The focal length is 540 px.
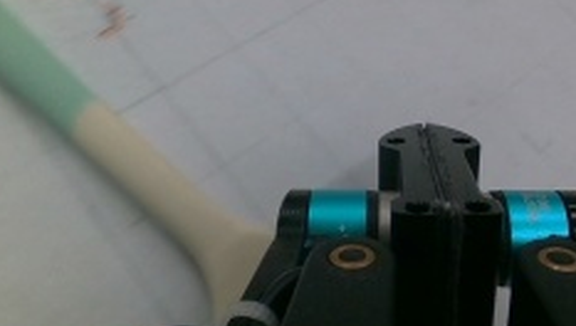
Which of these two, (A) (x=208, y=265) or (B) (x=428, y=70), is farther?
(B) (x=428, y=70)

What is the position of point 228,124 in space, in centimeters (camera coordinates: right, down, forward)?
(-1.3, -0.9, 12.2)

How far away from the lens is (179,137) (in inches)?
4.76

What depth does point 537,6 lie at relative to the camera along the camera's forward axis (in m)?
0.14

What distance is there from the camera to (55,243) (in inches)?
4.37

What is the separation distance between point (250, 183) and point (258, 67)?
0.03 meters

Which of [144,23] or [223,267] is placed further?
[144,23]

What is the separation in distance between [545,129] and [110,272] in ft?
0.33

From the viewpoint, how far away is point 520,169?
116 millimetres

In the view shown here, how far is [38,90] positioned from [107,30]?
0.02 m

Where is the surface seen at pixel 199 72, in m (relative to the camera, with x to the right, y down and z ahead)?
(-0.020, -0.021, 0.128)

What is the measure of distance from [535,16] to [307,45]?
63 mm

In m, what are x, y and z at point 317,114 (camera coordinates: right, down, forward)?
(0.007, -0.011, 0.123)

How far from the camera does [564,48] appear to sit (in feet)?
0.43

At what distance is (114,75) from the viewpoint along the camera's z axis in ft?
0.42

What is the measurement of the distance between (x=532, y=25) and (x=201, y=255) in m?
0.10

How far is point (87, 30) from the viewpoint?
0.13m

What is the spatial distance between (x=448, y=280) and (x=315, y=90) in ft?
0.21

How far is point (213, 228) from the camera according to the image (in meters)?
0.11

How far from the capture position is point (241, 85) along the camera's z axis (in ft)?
0.42
